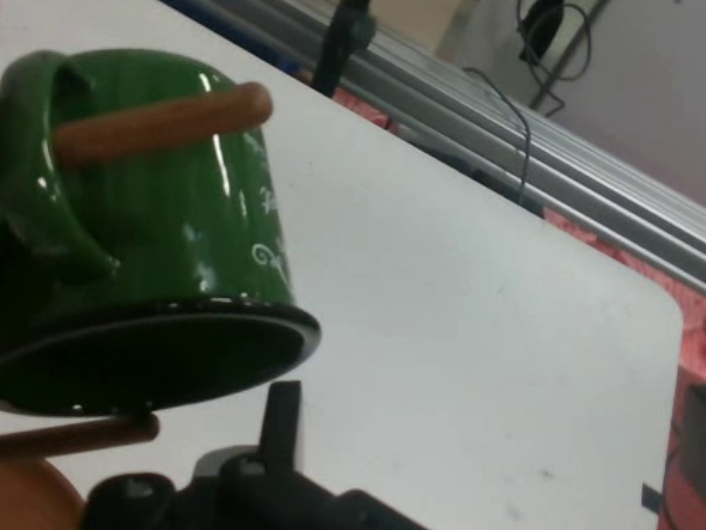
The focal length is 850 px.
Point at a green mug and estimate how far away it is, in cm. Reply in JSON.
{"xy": [138, 293], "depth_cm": 19.7}
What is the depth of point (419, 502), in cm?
49.5
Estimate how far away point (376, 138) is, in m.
0.715
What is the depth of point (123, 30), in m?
0.689
